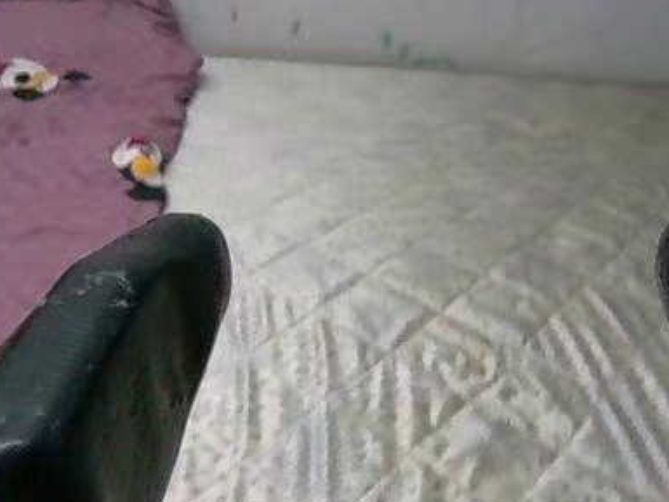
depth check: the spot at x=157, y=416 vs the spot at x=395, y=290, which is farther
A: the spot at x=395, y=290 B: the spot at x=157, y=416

A

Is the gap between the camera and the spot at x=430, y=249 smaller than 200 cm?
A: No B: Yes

B

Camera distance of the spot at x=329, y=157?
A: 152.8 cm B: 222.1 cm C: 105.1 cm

C

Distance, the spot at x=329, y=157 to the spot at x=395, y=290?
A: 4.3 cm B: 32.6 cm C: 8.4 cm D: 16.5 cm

B

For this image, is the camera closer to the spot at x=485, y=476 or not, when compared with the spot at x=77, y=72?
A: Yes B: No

A

